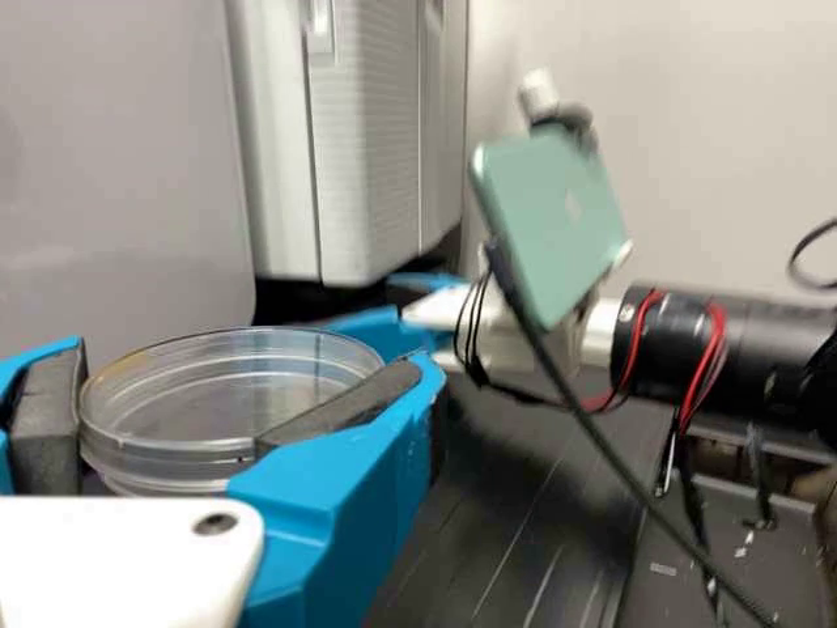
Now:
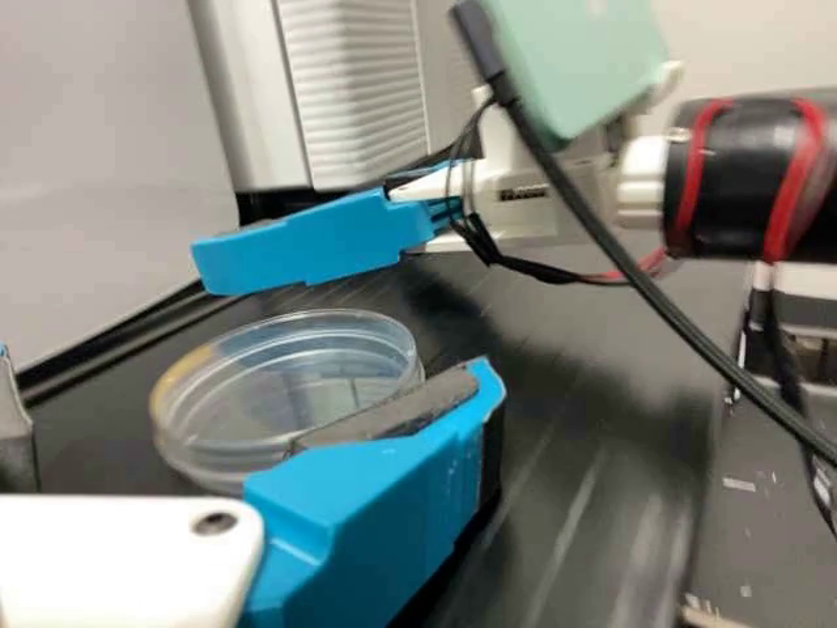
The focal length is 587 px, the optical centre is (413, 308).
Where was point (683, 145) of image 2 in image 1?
[627, 325]
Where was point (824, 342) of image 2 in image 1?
[739, 449]
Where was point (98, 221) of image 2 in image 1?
[150, 305]
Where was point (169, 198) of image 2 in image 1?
[205, 285]
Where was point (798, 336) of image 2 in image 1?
[719, 442]
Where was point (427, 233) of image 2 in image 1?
[431, 350]
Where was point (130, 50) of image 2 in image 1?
[192, 166]
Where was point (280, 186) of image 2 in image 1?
[293, 276]
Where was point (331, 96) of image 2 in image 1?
[348, 209]
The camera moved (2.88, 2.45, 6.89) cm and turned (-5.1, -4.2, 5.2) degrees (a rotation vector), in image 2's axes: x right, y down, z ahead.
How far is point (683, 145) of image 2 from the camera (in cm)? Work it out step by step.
Same point in image 1: (627, 325)
Lens distortion: small
Without the rotation = (627, 325) rotated by (5.1, 4.2, -5.2) degrees = (676, 250)
Parallax in y = 250 − 145 = 105 px
Pixels from centre = 250 − 308 = -58 px
Depth = (focal length × move down − pixels from centre × move ahead) ÷ parallax = (587 × 2.45 − (-58) × 6.89) ÷ 105 = (1438.15 − (-399.62)) ÷ 105 = 1837.77 ÷ 105 = 17.5 cm
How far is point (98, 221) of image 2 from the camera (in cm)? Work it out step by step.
Same point in image 1: (150, 305)
Lens distortion: small
Without the rotation = (150, 305) rotated by (5.1, 4.2, -5.2) degrees = (198, 275)
Parallax in x = 198 − 98 = 100 px
Pixels from centre = 198 − 413 = -215 px
Depth = (focal length × move right − pixels from centre × move ahead) ÷ parallax = (587 × 2.88 − (-215) × 6.89) ÷ 100 = (1690.56 − (-1481.35)) ÷ 100 = 3171.91 ÷ 100 = 31.7 cm
